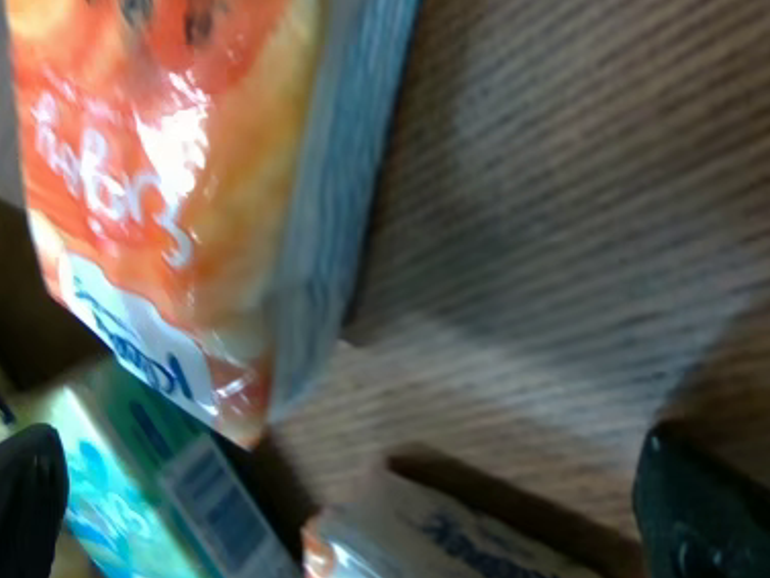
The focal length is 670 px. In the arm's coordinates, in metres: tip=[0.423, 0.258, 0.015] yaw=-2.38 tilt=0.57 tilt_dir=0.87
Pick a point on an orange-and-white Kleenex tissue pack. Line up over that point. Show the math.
Orange-and-white Kleenex tissue pack: pixel (209, 11)
Spot straight below the gripper: (428, 362)
Offset right in the image ≈ -0.015 m
Offset up in the image ≈ 0.061 m
Image right, in the arm's axes = (cos(yaw), sin(yaw)) = (cos(-2.38), sin(-2.38)) = (-0.724, -0.690)
Image up, in the arm's axes = (-sin(yaw), cos(yaw)) = (0.690, -0.724)
Move = offset right × image right + offset up × image up = -0.015 × (-0.724, -0.690) + 0.061 × (0.690, -0.724) = (0.053, -0.034) m
Goal = tip + move = (0.423, 0.258) + (0.053, -0.034) = (0.476, 0.224) m
Length of the move = √(0.053² + (-0.034)²) = 0.063 m
Lined up already (within 0.02 m)? 0.063 ≥ 0.02, so no
